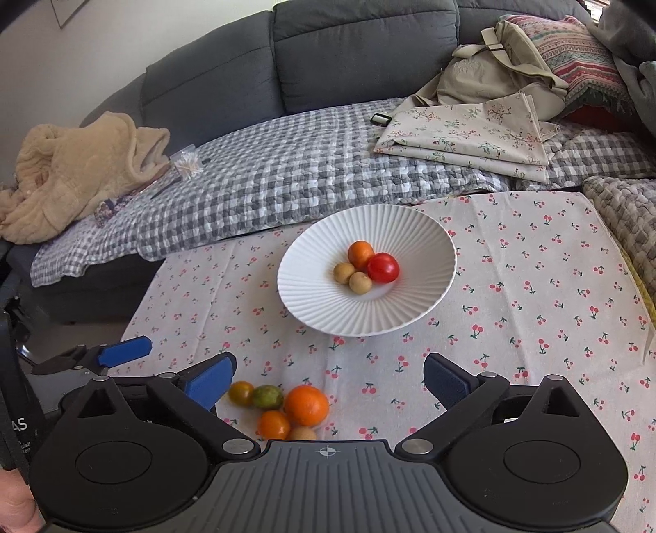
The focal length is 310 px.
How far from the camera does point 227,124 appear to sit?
89.8 centimetres

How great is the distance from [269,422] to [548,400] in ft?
0.839

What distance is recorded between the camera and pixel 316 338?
1.152ft

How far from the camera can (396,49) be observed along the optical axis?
66.3 cm

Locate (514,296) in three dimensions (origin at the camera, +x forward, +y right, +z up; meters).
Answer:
(0.307, 0.214, -0.015)

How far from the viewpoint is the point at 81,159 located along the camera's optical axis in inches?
32.51

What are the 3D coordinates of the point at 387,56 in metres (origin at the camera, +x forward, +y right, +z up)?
(0.681, 0.165, 0.645)

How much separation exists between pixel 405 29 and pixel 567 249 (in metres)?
0.756

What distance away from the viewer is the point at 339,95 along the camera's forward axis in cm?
78.5

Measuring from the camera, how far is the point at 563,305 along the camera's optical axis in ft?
0.902

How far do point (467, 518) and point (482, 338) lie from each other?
11.41 inches

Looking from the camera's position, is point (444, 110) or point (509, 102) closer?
point (509, 102)

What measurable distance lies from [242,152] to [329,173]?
1.065 ft

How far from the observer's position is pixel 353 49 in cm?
69.8

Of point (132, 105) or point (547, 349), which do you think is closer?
point (547, 349)

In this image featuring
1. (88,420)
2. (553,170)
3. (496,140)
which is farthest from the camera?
(496,140)

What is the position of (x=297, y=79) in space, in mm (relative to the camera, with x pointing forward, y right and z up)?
(796, -100, 637)

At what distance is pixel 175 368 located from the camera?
1.242ft

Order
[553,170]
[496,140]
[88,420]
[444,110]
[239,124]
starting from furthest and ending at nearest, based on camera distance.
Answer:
[239,124] > [444,110] > [496,140] > [553,170] > [88,420]

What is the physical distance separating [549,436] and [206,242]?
23.71 inches

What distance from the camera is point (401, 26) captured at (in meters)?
0.628

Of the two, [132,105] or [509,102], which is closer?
[509,102]

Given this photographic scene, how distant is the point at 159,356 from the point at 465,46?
0.949 meters
